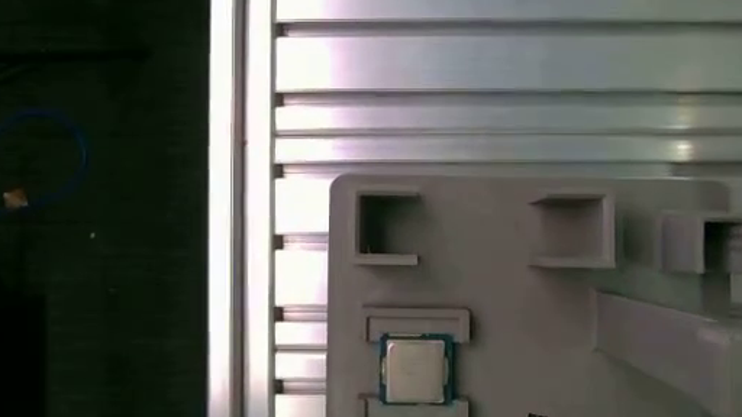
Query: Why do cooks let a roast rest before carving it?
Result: So it keeps more of its juices.
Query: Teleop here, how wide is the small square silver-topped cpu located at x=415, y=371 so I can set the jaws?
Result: approx. 3.8 cm
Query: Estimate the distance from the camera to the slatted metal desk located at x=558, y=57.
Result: approx. 32.3 cm
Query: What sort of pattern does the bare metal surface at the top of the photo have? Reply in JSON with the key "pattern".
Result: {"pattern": "parallel horizontal grooves"}
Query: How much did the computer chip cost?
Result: Can't tell from the photo.
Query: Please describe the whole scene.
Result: A grey plastic fixture with raised brackets sits on a shiny, grooved metal surface, and a square processor chip with a silver top is held near the bottom. To the left, past the metal edge, is a dark area with a thin blue cable looping through it.
